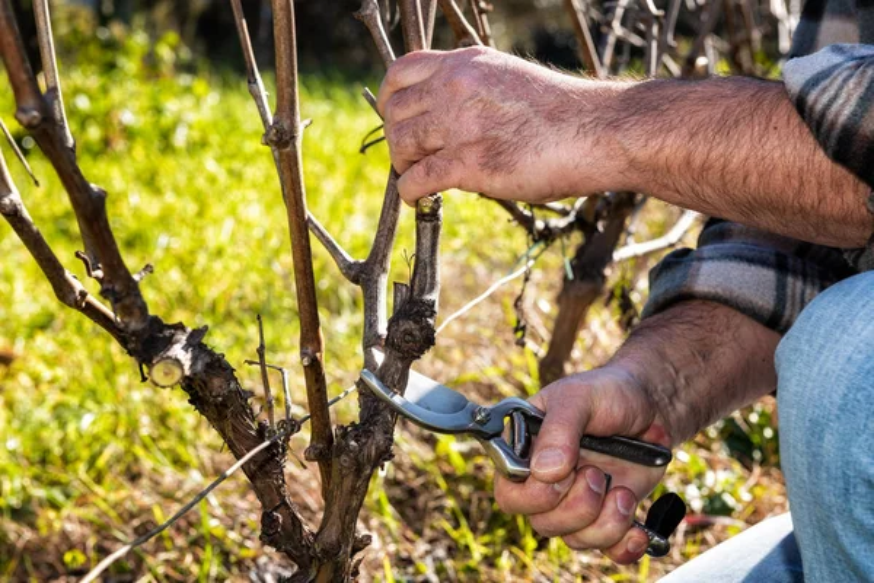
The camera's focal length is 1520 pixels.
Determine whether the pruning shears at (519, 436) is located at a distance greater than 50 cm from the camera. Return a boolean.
True

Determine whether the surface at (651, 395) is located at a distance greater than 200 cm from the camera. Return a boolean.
False

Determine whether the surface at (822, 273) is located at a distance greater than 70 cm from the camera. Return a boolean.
True

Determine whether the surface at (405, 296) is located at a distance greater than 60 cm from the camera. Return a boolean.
True

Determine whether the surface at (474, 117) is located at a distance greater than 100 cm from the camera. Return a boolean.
False

